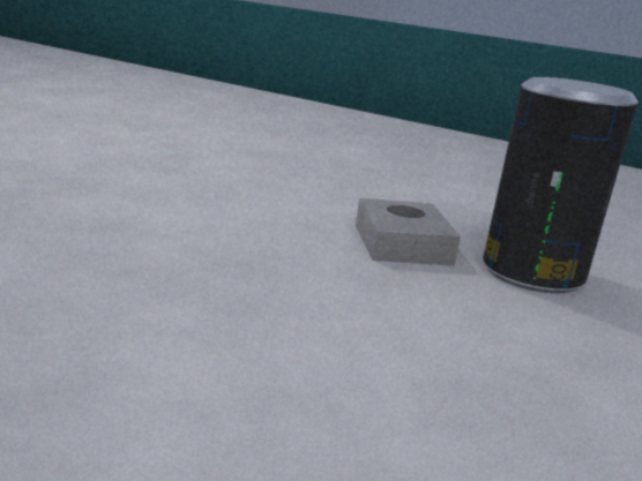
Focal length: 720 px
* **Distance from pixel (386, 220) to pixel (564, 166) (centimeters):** 11.7 cm
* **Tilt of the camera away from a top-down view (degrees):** 70 degrees
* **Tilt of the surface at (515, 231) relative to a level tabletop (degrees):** 90 degrees
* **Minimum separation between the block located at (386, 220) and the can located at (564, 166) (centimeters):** 1.8 cm
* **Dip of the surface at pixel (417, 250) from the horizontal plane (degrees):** 90 degrees
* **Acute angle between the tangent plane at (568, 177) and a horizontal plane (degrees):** 90 degrees
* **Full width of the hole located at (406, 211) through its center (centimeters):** 2.8 cm
